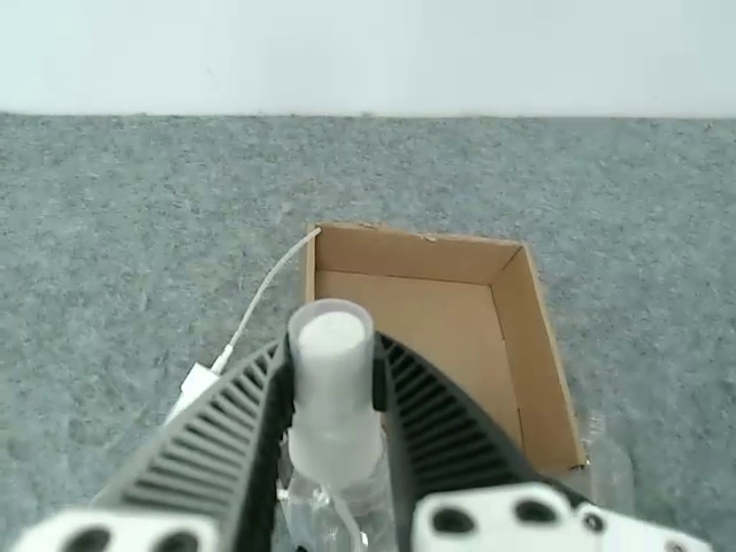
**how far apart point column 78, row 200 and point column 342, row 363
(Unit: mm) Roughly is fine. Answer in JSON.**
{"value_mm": 362}

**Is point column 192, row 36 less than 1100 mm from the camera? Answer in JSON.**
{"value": true}

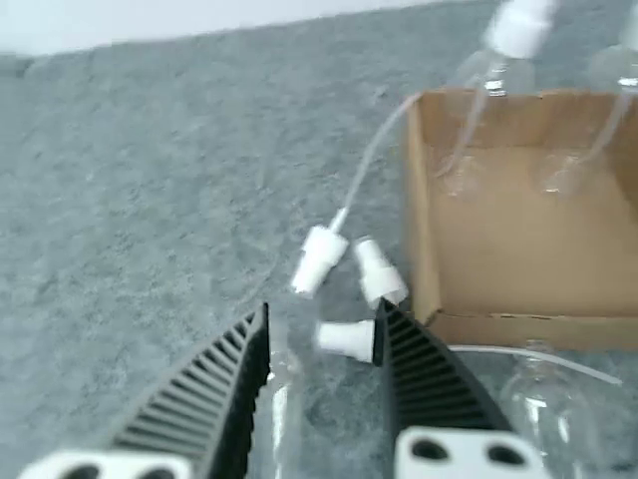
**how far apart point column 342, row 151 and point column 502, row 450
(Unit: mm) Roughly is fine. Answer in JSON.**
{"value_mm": 250}

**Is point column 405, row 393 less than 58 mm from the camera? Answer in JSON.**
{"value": false}

